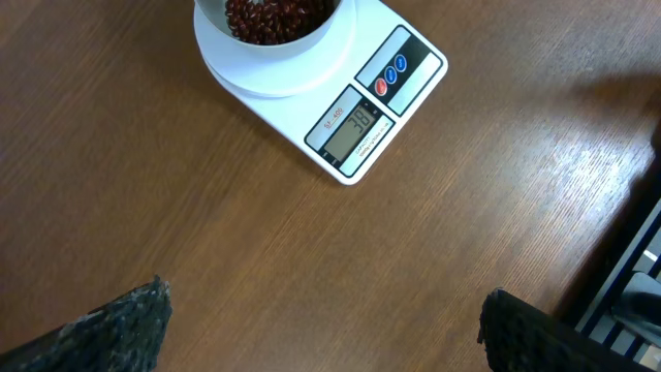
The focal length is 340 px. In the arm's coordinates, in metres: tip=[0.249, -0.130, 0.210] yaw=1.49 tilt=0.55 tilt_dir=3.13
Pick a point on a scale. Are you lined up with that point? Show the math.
Scale: pixel (408, 78)
Spot straight below the gripper: (339, 245)
Error right in the picture ≈ 0.063 m
Error up in the picture ≈ 0.155 m
Picture right, in the arm's axes = (cos(yaw), sin(yaw)) = (cos(1.49), sin(1.49)) = (0.081, 0.997)
Picture up, in the arm's axes = (-sin(yaw), cos(yaw)) = (-0.997, 0.081)
Move = error right × picture right + error up × picture up = 0.063 × (0.081, 0.997) + 0.155 × (-0.997, 0.081) = (-0.149, 0.075) m
Goal = tip + move = (0.249, -0.130) + (-0.149, 0.075) = (0.100, -0.055) m
Distance to move = √((-0.149)² + 0.075²) = 0.167 m
Lined up (within 0.02 m)? 0.167 ≥ 0.02, so no
